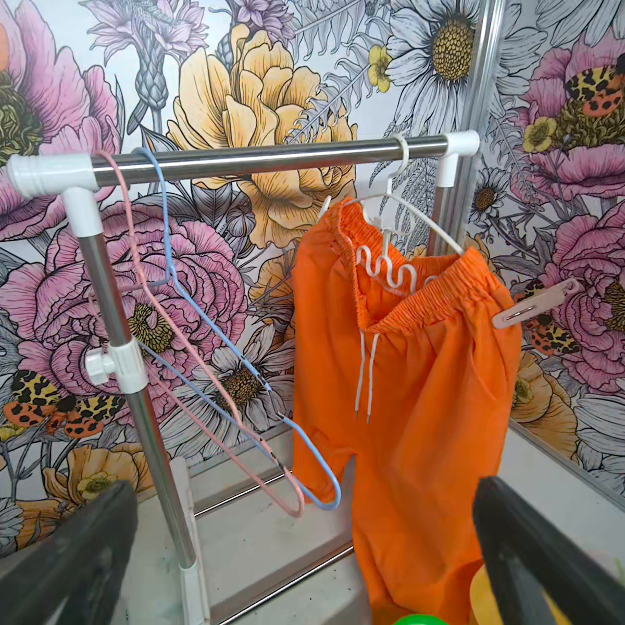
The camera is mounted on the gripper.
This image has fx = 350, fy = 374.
Find the left/right offset of the orange shorts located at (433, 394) relative to the tips of the gripper.
Answer:
My estimate is 136 millimetres right.
Find the left/right offset of the pink clothespin relative to the tips of the gripper.
Answer:
My estimate is 206 millimetres right.
Please estimate how far the orange shorts lies ahead of the gripper tips along its pointing axis.
Answer:
Approx. 240 millimetres.
I need the approach-axis distance from the fingertips to the pink clothespin.
Answer:
Around 206 millimetres to go.
